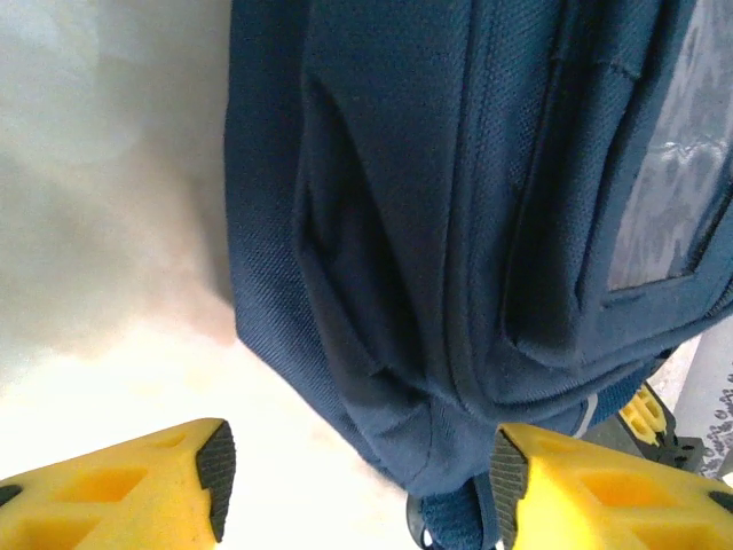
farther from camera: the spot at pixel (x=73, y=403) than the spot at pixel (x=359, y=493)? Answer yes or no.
no

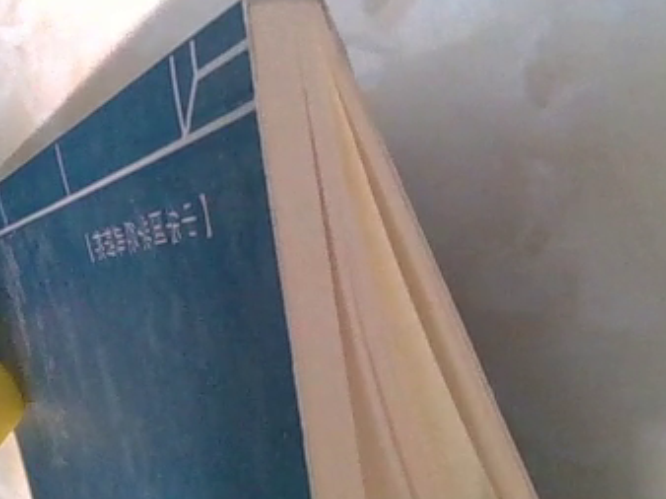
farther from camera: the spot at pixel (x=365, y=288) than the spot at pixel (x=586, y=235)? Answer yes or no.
no

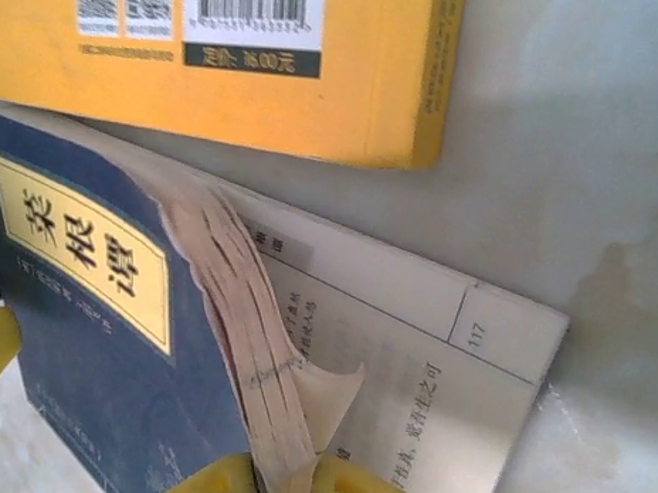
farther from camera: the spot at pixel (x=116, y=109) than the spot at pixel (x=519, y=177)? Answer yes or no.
yes

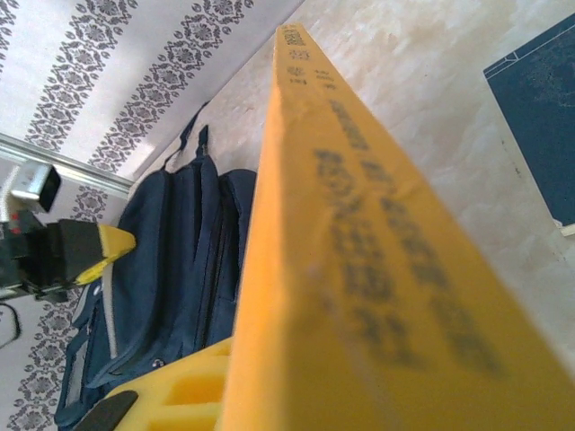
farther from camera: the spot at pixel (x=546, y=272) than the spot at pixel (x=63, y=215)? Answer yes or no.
no

